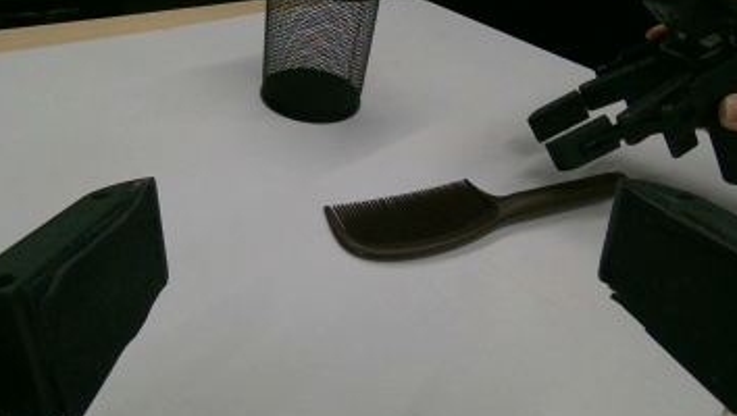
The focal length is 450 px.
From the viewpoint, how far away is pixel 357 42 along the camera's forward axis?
0.316m

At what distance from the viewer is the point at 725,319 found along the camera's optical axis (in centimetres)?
7.2

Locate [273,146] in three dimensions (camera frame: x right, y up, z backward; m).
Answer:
(-0.066, 0.043, -0.314)

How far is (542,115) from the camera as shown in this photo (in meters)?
0.338

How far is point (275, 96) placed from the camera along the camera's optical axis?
34.2cm

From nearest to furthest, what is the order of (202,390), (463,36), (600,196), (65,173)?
(202,390)
(65,173)
(600,196)
(463,36)

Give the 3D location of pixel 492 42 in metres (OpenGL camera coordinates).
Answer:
(0.157, 0.210, -0.570)

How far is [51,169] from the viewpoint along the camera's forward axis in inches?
10.09

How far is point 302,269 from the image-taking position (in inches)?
9.31

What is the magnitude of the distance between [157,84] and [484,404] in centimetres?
32.2

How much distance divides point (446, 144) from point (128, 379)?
26.9 cm

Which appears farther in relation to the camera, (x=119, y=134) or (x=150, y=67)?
(x=150, y=67)

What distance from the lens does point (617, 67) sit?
1.084 ft

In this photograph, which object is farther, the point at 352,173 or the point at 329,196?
the point at 352,173

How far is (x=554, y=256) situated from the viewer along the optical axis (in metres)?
0.281

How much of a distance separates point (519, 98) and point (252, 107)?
265 millimetres

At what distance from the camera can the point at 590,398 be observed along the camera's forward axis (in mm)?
212

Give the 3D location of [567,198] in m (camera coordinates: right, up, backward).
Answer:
(0.136, 0.007, -0.313)

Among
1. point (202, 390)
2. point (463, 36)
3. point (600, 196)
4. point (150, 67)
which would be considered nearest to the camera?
point (202, 390)

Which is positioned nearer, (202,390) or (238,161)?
(202,390)

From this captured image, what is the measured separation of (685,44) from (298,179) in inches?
10.26

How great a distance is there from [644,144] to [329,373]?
37.7 cm
